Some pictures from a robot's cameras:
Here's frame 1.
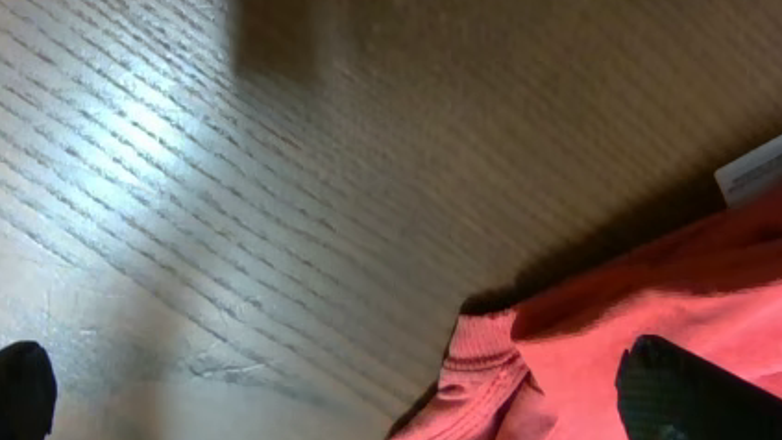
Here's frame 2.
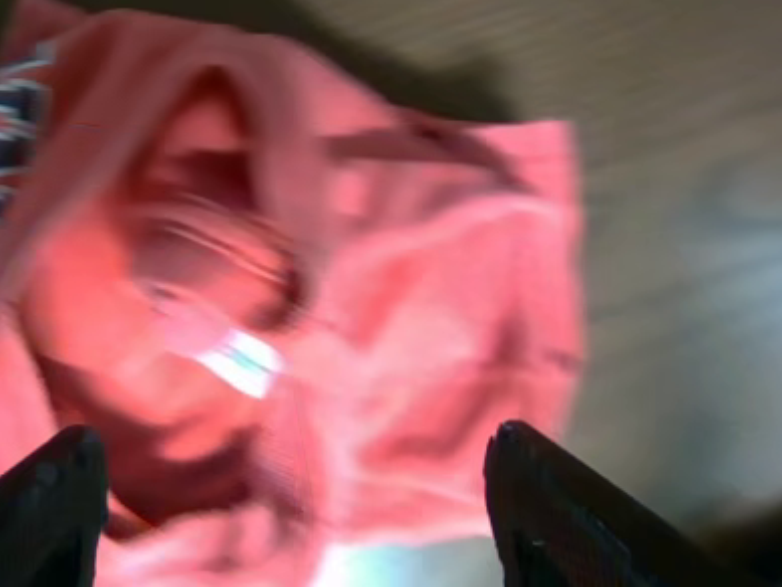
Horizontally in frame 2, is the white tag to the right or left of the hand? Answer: left
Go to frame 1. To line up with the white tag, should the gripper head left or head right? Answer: right
